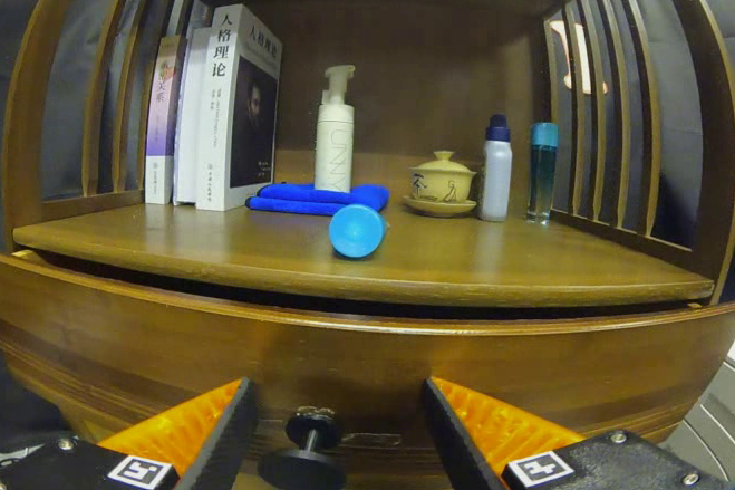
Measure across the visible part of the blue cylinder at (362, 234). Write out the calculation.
Real size ~ 3.2 cm
Edges: (330, 224), (382, 241)
Size in pixels = sqrt((382 - 330)**2 + (241 - 224)**2) = 55 px
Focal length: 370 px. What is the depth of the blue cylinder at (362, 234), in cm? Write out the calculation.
Distance from the camera = focal length * real size / size in pixels = 370 * 3.2 / 55 = 21.5 cm
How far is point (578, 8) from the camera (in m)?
0.296
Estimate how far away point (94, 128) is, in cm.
29.6
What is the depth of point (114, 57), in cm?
31.2
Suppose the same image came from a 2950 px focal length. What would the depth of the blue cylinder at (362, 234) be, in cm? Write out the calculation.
Distance from the camera = focal length * real size / size in pixels = 2950 * 3.2 / 55 = 171.6 cm
